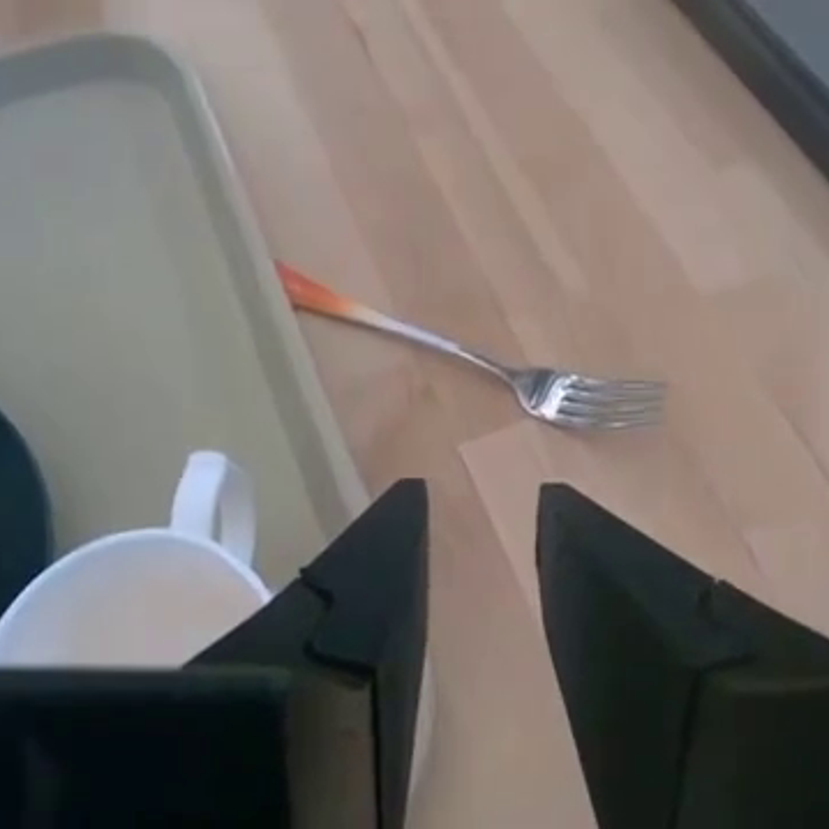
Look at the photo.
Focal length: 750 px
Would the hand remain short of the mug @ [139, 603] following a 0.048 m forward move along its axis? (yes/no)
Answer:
Yes.
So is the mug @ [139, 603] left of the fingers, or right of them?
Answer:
Left.
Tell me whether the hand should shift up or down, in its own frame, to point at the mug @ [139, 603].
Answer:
Down.
